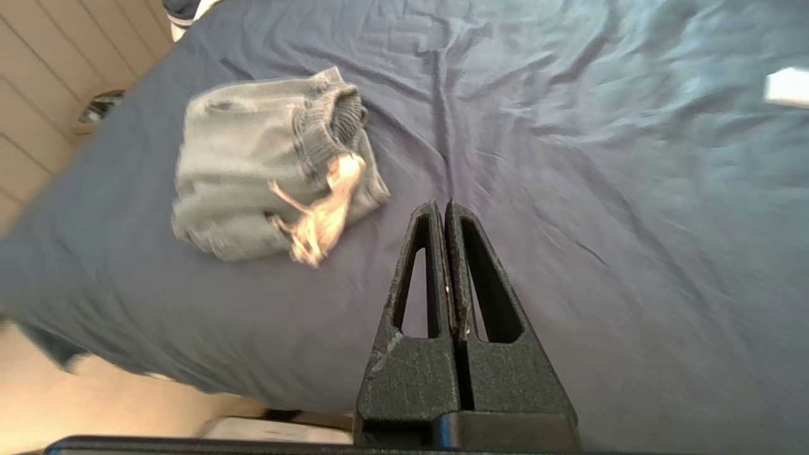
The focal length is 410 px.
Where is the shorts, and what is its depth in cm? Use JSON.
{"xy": [252, 171], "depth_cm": 47.8}
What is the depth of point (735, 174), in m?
0.47
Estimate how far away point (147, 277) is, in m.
0.52
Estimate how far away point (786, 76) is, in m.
0.54
